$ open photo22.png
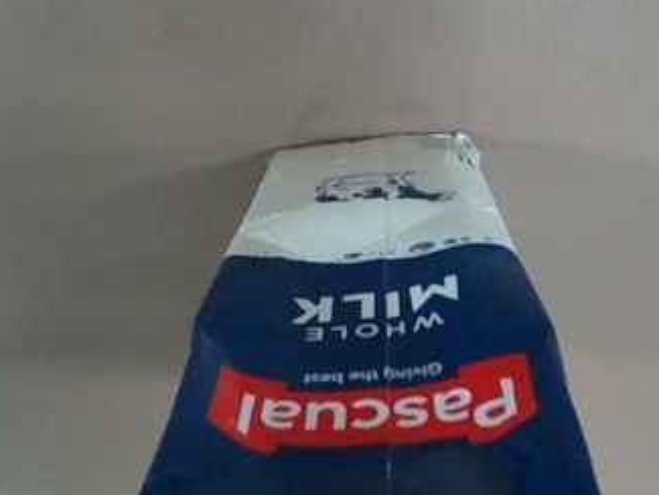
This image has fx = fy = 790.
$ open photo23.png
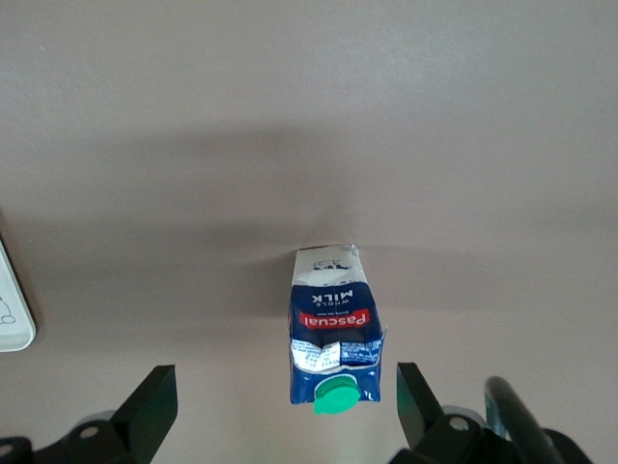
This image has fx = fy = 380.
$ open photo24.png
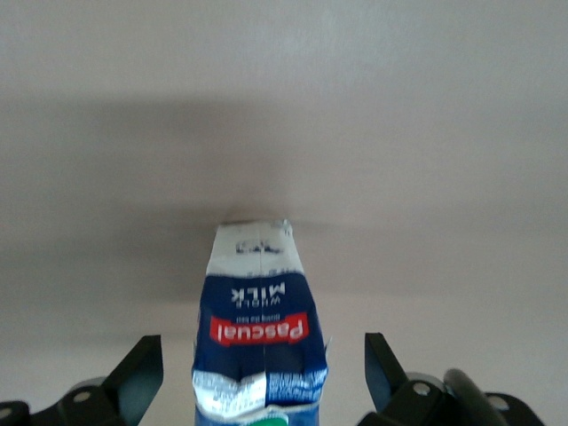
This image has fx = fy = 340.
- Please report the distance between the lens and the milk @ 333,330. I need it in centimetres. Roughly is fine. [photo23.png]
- The milk @ 333,330 sits 28cm from the camera.
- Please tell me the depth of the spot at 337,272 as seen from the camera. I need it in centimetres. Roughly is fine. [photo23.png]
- The spot at 337,272 is at a depth of 37cm.
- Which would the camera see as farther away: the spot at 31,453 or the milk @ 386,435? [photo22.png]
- In terms of distance to the camera, between the spot at 31,453 and the milk @ 386,435 the larger belongs to the spot at 31,453.
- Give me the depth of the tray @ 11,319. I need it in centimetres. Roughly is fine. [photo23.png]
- The depth of the tray @ 11,319 is 49cm.
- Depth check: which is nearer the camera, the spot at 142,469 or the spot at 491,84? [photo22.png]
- Of the spot at 142,469 and the spot at 491,84, the camera is closer to the spot at 491,84.
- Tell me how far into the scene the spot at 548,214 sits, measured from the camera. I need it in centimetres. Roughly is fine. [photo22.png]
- The spot at 548,214 lies at roughly 29cm from the camera.
